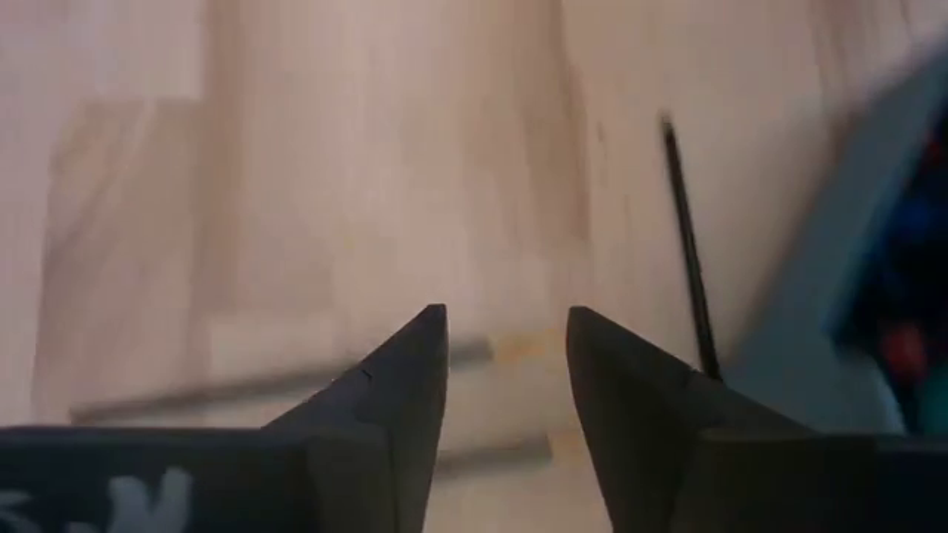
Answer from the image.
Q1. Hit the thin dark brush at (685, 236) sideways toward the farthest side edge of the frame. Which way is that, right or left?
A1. Left.

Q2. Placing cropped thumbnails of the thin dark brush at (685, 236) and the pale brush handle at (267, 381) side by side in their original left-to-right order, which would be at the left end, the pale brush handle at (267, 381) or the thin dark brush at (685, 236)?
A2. The pale brush handle.

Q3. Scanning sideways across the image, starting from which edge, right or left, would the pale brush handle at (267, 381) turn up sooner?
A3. Left.

